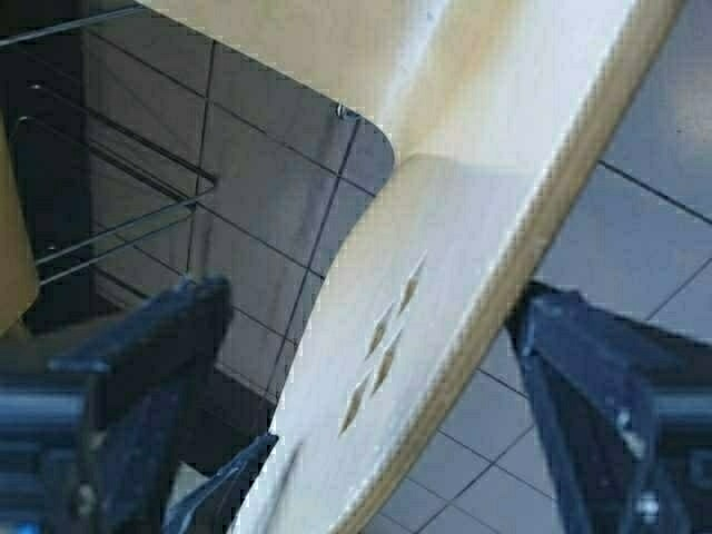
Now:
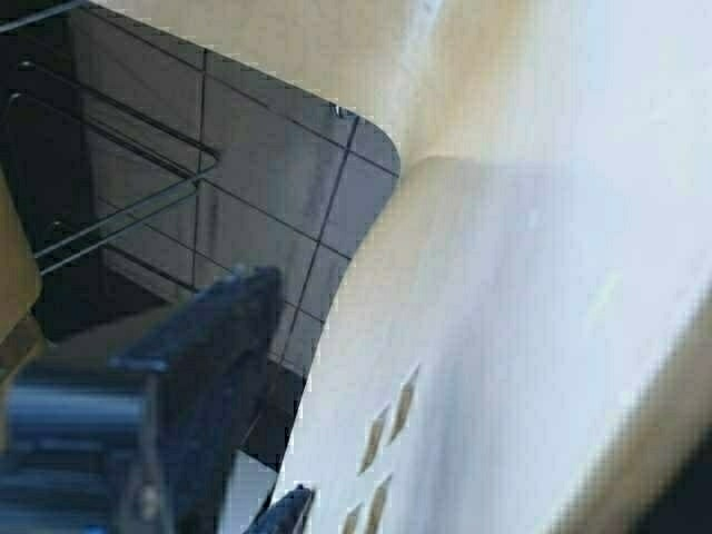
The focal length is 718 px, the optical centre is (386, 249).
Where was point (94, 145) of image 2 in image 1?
[97, 171]
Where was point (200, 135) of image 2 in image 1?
[200, 161]
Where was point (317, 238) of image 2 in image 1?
[307, 265]
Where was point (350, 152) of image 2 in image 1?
[342, 179]
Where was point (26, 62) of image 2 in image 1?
[35, 86]
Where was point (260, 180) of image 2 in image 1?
[255, 206]
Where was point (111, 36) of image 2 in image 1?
[122, 63]
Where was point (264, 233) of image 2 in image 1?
[255, 259]
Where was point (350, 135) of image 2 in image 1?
[343, 162]
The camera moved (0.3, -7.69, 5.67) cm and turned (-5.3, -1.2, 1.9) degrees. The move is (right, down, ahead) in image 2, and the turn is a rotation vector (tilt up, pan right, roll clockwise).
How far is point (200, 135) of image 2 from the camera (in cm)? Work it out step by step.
In image 1: (200, 161)
Lens distortion: small
Without the rotation = (200, 161) rotated by (5.3, 1.2, -1.9) degrees = (209, 99)
Disparity in y = 99 − 135 = -36 px
Pixels from centre = 99 − 249 = -150 px
Depth = (focal length × move down − pixels from centre × move ahead) ÷ disparity = (718 × (-7.69) − (-150) × 5.67) ÷ (-36) = (-5521.42 − (-850.5)) ÷ (-36) = -4670.92 ÷ (-36) = 129.7 cm
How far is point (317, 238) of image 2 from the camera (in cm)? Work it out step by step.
In image 1: (307, 265)
Lens distortion: small
Without the rotation = (307, 265) rotated by (5.3, 1.2, -1.9) degrees = (322, 201)
Disparity in y = 201 − 238 = -37 px
Pixels from centre = 201 − 249 = -48 px
Depth = (focal length × move down − pixels from centre × move ahead) ÷ disparity = (718 × (-7.69) − (-48) × 5.67) ÷ (-37) = (-5521.42 − (-272.16)) ÷ (-37) = -5249.26 ÷ (-37) = 141.9 cm
